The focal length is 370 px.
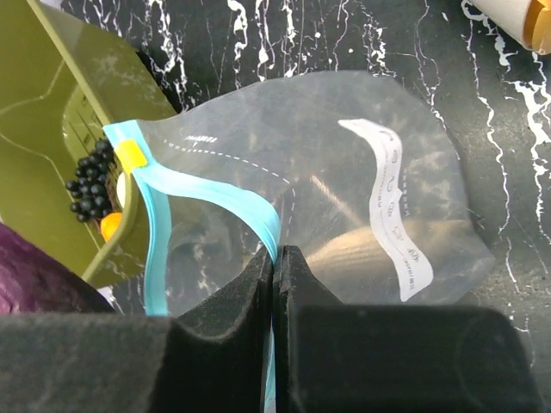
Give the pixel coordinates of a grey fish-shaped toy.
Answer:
(370, 249)

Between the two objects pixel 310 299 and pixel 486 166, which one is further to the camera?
pixel 486 166

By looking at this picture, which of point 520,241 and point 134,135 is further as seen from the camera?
point 520,241

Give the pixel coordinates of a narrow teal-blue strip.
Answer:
(215,194)

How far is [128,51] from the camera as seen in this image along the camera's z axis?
1.842 feet

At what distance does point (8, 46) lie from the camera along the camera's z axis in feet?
1.823

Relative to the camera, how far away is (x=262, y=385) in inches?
4.06

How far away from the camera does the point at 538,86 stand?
1.067 ft

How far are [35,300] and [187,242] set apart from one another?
0.229 ft

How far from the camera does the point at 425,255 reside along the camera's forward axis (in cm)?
36.3

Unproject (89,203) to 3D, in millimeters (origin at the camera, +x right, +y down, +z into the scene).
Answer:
(-290, -4, 600)

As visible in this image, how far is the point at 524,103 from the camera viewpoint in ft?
1.090

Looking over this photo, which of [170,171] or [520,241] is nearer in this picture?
[170,171]

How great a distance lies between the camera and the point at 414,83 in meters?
0.385

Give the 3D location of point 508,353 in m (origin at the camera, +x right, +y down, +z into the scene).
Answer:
(0.020, 0.012, 0.030)

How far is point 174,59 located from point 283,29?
0.641 ft

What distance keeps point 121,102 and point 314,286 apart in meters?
0.420

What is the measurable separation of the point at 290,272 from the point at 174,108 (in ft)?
1.710

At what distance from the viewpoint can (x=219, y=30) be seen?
52.1 cm
